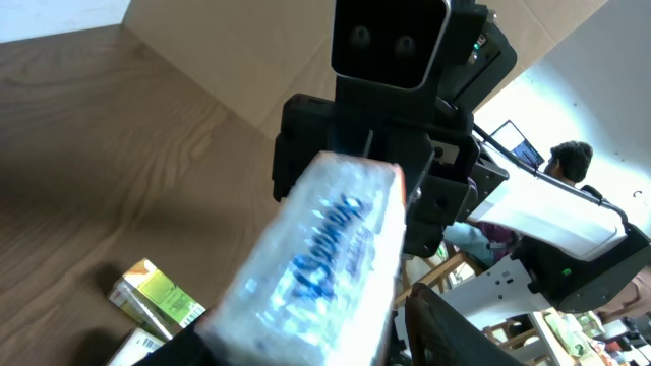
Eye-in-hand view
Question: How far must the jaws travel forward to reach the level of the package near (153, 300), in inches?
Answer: 8.6

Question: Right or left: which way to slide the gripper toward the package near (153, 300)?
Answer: left

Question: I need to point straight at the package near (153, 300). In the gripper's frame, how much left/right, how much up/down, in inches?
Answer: 8.1 left, then 8.8 down

